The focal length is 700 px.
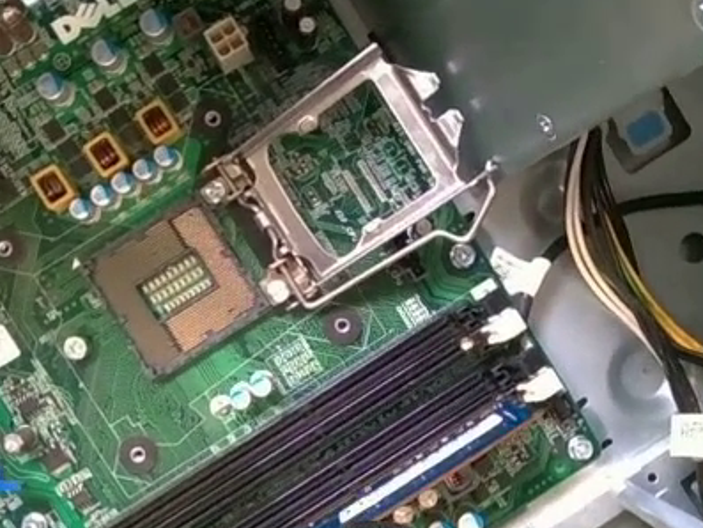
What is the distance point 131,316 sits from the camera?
21.2cm

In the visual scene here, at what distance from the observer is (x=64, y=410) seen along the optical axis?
211 millimetres

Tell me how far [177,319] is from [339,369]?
5.2 cm

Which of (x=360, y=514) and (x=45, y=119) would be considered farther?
(x=45, y=119)

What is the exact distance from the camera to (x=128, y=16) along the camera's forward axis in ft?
0.717

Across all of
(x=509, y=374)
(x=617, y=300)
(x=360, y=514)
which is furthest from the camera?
(x=617, y=300)

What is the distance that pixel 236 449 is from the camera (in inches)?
8.16

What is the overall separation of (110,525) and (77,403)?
39 millimetres

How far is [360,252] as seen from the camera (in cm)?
20.4

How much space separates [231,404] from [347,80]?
102 millimetres

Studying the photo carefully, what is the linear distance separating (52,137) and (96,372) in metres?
0.073

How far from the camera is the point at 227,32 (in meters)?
0.213

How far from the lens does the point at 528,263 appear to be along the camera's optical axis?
0.233 metres

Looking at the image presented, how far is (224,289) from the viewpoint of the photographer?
215 millimetres

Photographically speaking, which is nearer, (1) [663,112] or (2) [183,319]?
(2) [183,319]

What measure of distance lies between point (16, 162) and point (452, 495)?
168 millimetres

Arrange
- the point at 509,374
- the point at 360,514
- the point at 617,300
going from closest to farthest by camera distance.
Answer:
the point at 360,514 → the point at 509,374 → the point at 617,300

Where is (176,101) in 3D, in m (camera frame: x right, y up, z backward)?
(-0.054, 0.049, -0.218)

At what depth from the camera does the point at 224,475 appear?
0.682 ft

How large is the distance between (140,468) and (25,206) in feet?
0.289

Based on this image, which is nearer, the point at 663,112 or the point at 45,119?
the point at 45,119

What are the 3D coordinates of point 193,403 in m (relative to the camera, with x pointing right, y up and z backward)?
(-0.049, -0.043, -0.214)

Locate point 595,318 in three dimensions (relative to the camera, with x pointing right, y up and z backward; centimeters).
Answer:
(8.1, -1.8, -23.5)
